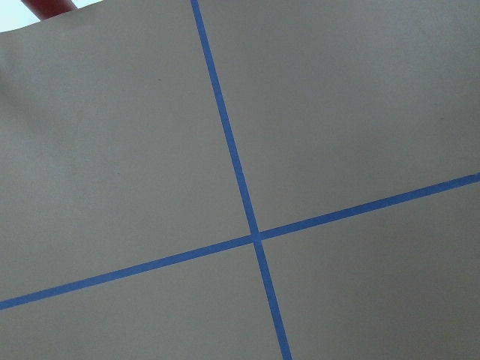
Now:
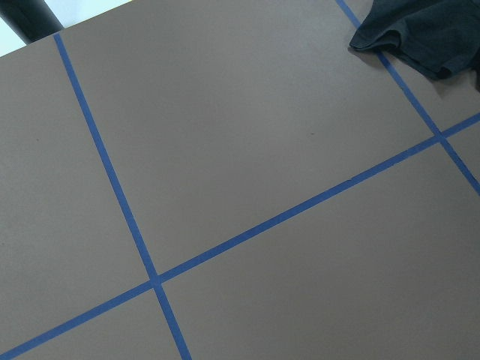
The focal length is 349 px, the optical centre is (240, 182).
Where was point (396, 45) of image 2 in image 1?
out of view
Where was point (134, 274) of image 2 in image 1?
[237, 226]
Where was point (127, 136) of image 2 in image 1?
[247, 89]
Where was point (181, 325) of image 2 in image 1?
[276, 284]
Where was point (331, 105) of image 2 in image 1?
[470, 91]
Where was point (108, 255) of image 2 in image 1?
[214, 203]
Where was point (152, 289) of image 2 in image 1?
[252, 244]
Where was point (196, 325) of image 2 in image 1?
[290, 287]
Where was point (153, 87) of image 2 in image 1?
[279, 42]
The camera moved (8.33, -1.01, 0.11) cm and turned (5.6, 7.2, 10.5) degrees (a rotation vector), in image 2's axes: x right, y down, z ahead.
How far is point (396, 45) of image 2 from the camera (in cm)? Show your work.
Same point in image 1: out of view, so can't triangulate
Depth ≈ 47.0 cm
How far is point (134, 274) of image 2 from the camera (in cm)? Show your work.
Same point in image 1: (237, 226)
Lens distortion: small
With the camera's turn undone = (237, 226) rotated by (-5.6, -7.2, -10.5) degrees = (204, 265)
Disparity in x = 204 − 134 = 70 px
Pixels from centre = 204 − 240 = -36 px
Depth = (focal length × move right − pixels from centre × move ahead) / disparity = (349 × 8.33 − (-36) × 0.11) / 70 = (2907.17 − (-3.96)) / 70 = 2911.13 / 70 = 41.6 cm
